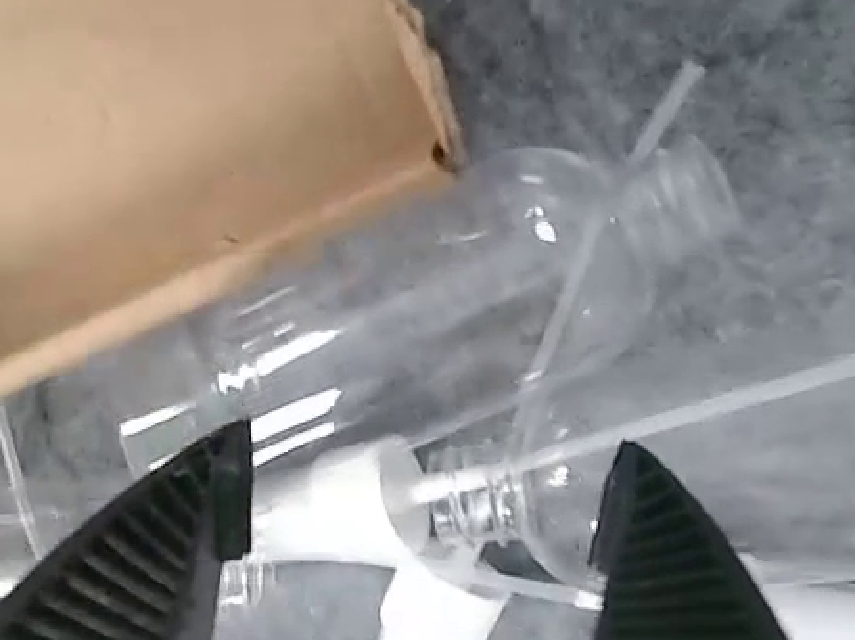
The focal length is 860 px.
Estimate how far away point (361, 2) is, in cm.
18.0
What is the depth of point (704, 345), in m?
0.174
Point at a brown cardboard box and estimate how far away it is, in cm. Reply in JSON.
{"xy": [41, 94], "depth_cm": 19.9}
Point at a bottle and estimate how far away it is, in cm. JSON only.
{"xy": [407, 334], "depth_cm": 18.5}
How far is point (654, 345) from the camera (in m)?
0.176
